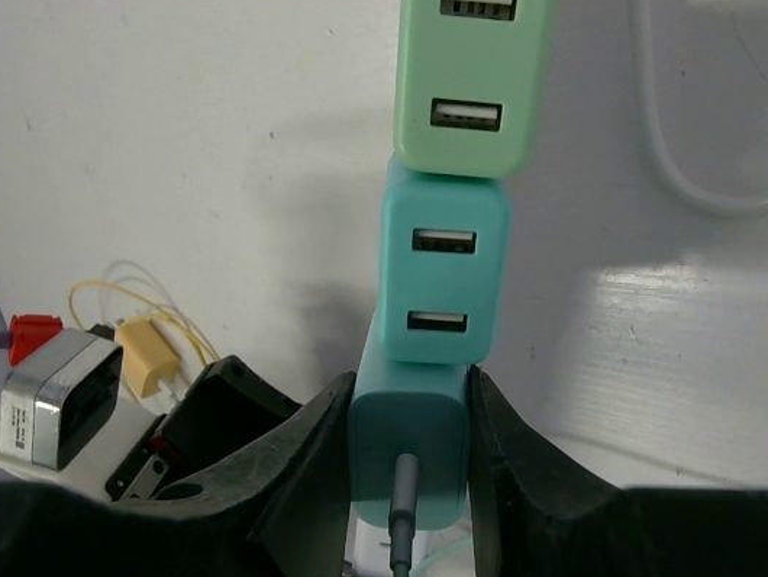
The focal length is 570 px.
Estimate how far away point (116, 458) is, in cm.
24.4
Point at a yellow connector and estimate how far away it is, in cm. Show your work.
Pixel: (151, 360)
Edges: (119, 326), (160, 379)
Apparent span = √((160 − 119)² + (379 − 326)²) = 67 px
Actual span ≈ 5.0 cm
Distance from the camera = focal length × actual span / apparent span = 570 × 5.0 / 67 = 42.5 cm
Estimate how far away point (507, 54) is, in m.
0.090
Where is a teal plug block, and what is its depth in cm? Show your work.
Pixel: (444, 222)
Edges: (382, 257), (501, 272)
Apparent span = √((501 − 382)² + (272 − 257)²) = 120 px
Actual span ≈ 2.3 cm
Distance from the camera = focal length × actual span / apparent span = 570 × 2.3 / 120 = 10.9 cm
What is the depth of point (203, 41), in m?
0.295
